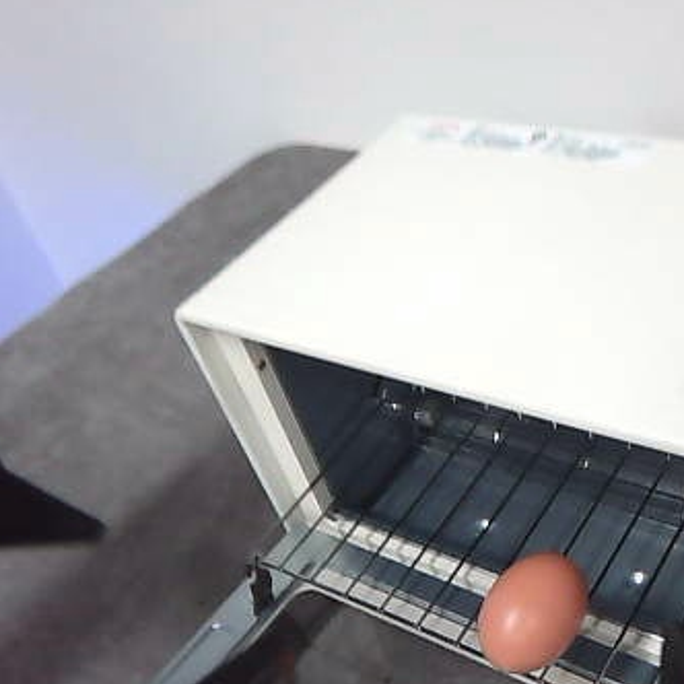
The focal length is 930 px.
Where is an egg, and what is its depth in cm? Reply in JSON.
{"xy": [534, 606], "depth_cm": 41.9}
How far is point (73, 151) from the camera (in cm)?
120.9
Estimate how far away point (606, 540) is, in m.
0.535
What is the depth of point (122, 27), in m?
1.018
